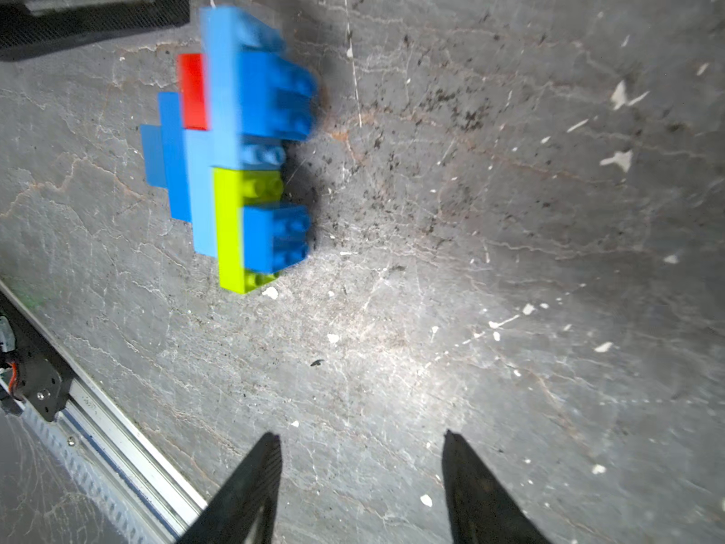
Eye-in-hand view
how far is the small red block in front of gripper along the direction its pointing
[A] 169 mm [B] 102 mm
B
Operator question: how far should I jog the arm left/right and up/down to center on the blue brick located at (277,223)?
[A] left by 45 mm and up by 41 mm [B] right by 45 mm and down by 41 mm [C] left by 45 mm and down by 41 mm [D] right by 45 mm and up by 41 mm
A
Is the small red block located at the right of the gripper, in this picture?
[A] No [B] Yes
A
How far is the small red block from the tool's pointing line, up or down, in the wrist camera image?
[A] down by 99 mm [B] up by 99 mm
B
How deep is the blue brick located at (277,223) relative to the fingertips, in the gripper's pointing direction?
[A] 163 mm [B] 83 mm
B
